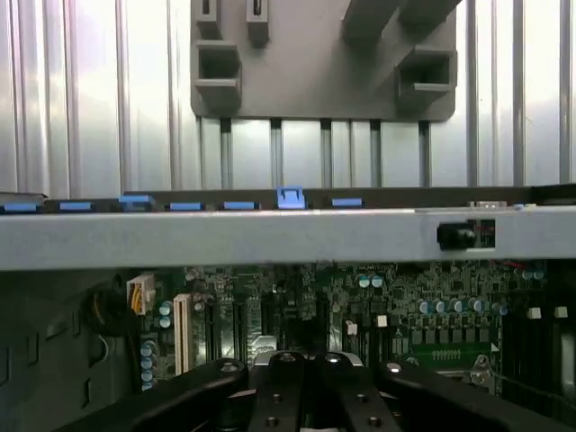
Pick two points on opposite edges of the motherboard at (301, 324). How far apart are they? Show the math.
Physical size ≈ 27.3 cm
Endpoints: (141, 323), (501, 327)
Size in the image = √((501 - 141)² + (327 - 323)²) = 360 px
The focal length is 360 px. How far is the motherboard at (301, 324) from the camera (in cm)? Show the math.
Depth = focal length · physical size / size in the image = 360 · 27.3 / 360 = 27.3 cm
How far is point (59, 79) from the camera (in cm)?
27.1
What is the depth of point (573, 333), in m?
0.266
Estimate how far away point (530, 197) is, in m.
0.271
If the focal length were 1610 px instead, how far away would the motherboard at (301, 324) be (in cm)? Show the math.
Depth = focal length · physical size / size in the image = 1610 · 27.3 / 360 = 122.1 cm
